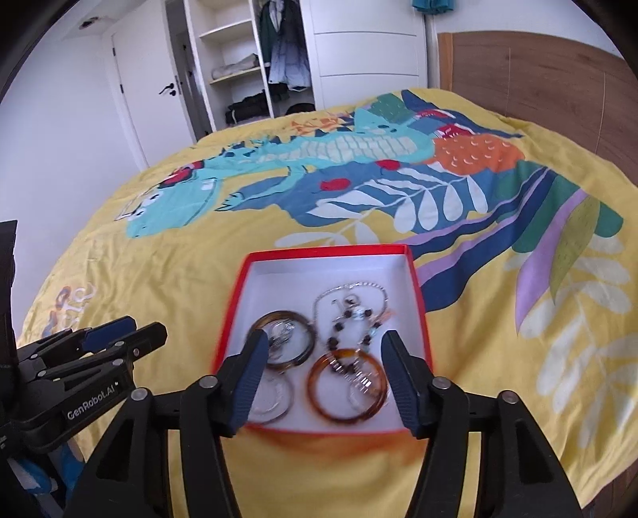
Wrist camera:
Give me the depth of the surface at 268,303. In centimeters, please. Roughly is fine. Write numbers in words. -> Thirty centimetres
Give me the depth of the surface at 493,196. In centimeters, please. Roughly is fine. Write numbers in words. -> Thirty-five centimetres
Give me the depth of the surface at 516,315. In centimeters, please. Roughly is fine. Write numbers in words. -> Twenty-one centimetres
Give me the depth of the surface at 357,234. In centimeters, please. Roughly is fine. Write numbers in words. -> Thirty-six centimetres
Give me the depth of the surface at 308,284. In centimeters, please. Roughly is fine. Write numbers in words. -> Thirty-one centimetres
Give me the depth of the surface at 174,101. In centimeters, please. Roughly is fine. Write numbers in words. -> One hundred twenty-three centimetres
What depth does the camera see the surface at 443,321 at (centimeters)? Roughly is fine. Write numbers in words. -> Twenty-five centimetres
Report the point-to-point distance between the surface at 516,315 and the surface at 443,321. In centimeters, please. Roughly is fine. Write numbers in words. -> Nine centimetres
